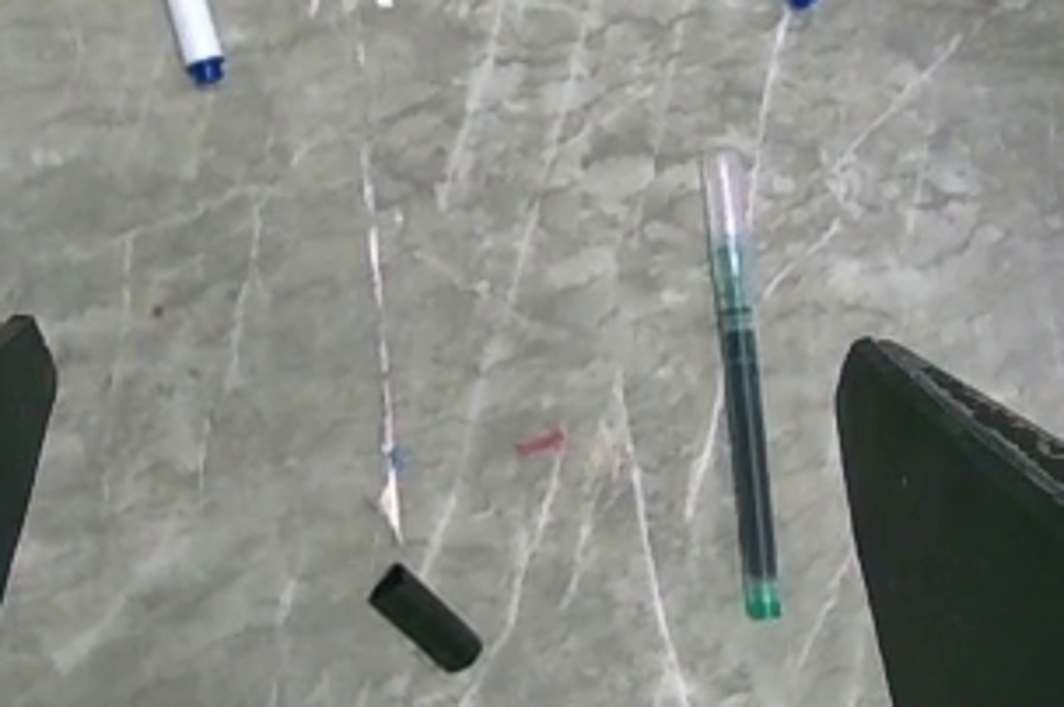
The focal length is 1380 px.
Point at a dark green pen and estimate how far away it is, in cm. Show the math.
Location: (722, 173)
Edge pixels: (723, 151), (760, 622)
Apparent size = √((760 - 723)² + (622 - 151)²) = 472 px
Real size ≈ 14.3 cm
Depth = focal length · real size / apparent size = 1380 · 14.3 / 472 = 41.8 cm
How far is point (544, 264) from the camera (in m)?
0.393
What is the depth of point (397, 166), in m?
0.373
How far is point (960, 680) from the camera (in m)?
0.109
